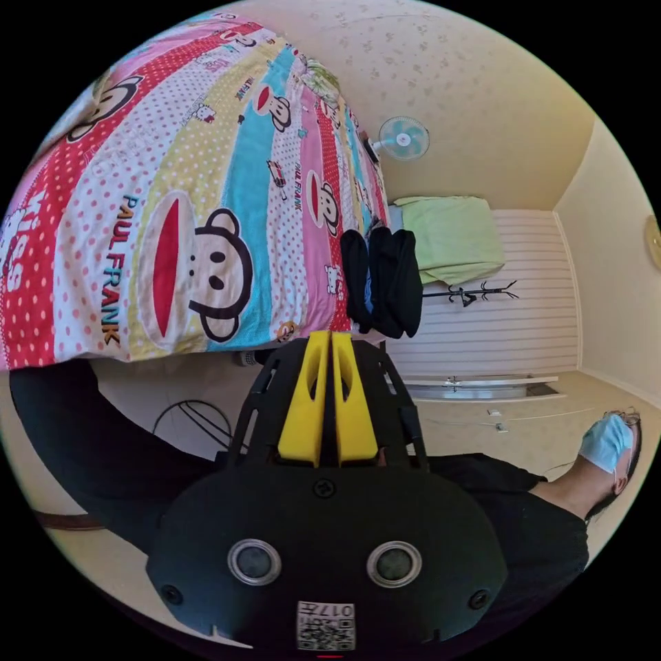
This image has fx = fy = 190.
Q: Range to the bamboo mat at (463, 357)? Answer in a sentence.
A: I don't see any bamboo mat in this image.
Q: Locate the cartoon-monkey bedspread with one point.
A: (206, 206)
